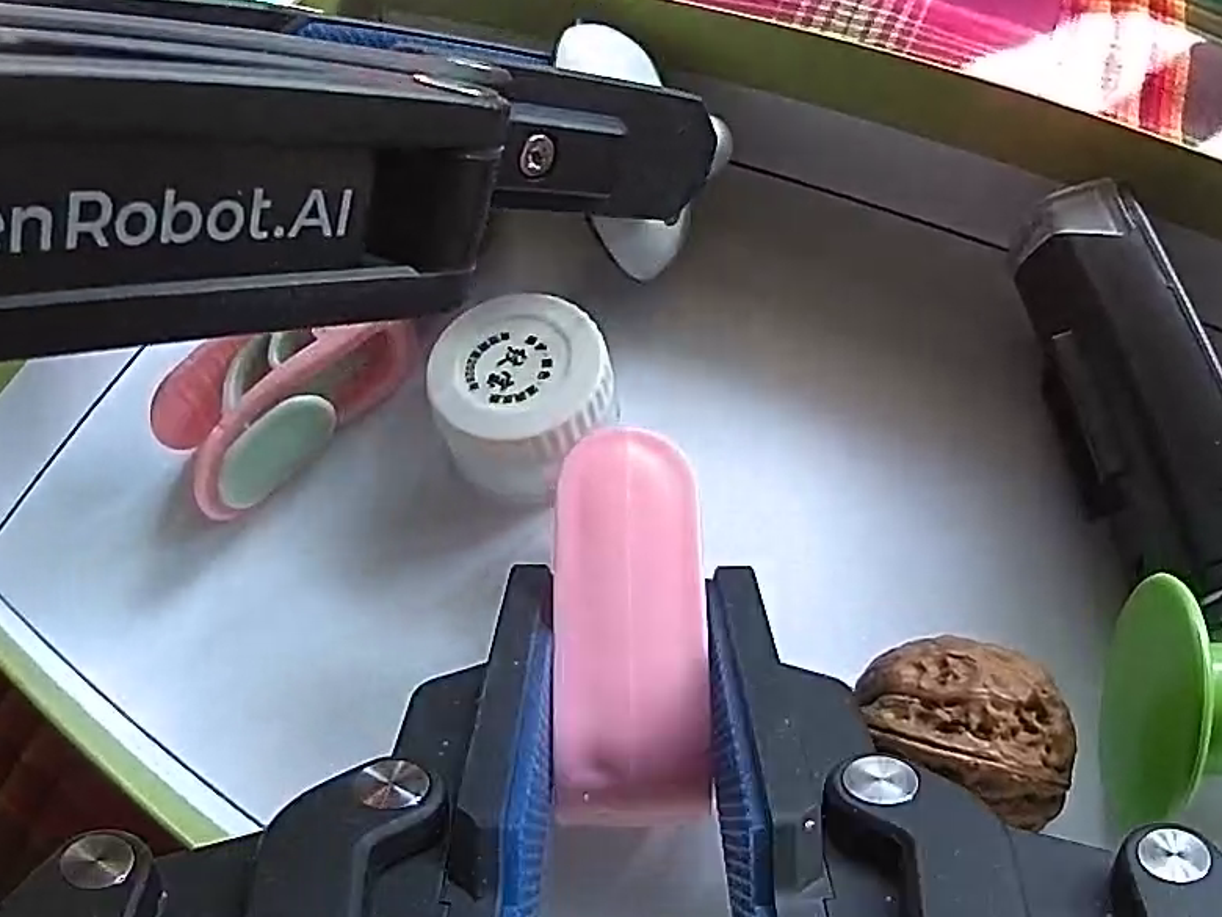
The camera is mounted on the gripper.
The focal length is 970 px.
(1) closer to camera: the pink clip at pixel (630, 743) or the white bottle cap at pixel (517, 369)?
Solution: Looks like the pink clip.
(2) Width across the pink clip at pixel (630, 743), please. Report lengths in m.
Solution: About 0.017m across.
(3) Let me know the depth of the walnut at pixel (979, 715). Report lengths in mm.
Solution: Maybe 97mm.
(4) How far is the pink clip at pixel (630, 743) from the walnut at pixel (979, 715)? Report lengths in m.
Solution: The distance is about 0.039m.
